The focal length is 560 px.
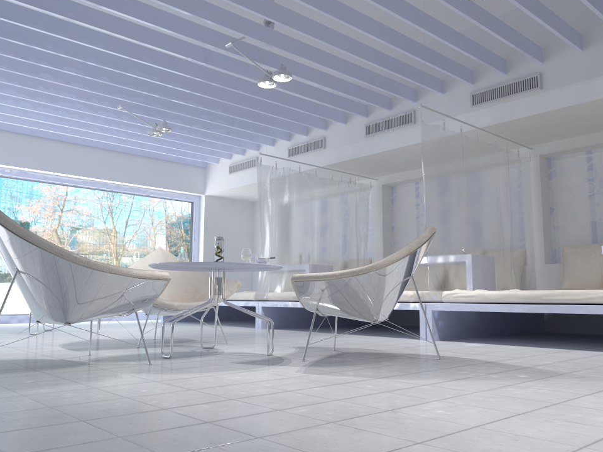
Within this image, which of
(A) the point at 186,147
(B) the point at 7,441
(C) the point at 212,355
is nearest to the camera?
(B) the point at 7,441

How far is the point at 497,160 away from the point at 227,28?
9.63 feet

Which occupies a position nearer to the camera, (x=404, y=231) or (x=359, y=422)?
(x=359, y=422)

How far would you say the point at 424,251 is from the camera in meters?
3.18

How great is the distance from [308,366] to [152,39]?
3.28m

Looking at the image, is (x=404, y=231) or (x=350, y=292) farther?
(x=404, y=231)

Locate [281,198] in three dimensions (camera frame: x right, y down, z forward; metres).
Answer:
(-0.23, -0.33, 6.50)

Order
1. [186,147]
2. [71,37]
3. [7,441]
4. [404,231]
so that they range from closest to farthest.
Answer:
[7,441]
[71,37]
[404,231]
[186,147]

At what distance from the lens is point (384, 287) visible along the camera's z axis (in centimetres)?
299

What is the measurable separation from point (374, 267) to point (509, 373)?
2.68 feet

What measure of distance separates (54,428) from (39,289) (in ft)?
4.58

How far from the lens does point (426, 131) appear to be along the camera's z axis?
4733 millimetres

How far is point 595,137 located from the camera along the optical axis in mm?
5568

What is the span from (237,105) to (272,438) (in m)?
5.20

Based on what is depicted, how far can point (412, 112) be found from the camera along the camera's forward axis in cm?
605

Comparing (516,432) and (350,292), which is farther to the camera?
(350,292)

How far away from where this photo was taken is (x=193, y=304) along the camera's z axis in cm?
403

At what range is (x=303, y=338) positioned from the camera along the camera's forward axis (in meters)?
4.77

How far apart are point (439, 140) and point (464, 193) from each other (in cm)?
56

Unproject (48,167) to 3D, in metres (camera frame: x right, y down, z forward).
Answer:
(-3.39, -0.79, 7.51)

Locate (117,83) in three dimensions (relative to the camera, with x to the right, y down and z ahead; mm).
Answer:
(-1847, -1431, 5619)

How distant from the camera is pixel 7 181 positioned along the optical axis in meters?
8.80

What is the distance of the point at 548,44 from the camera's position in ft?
16.4
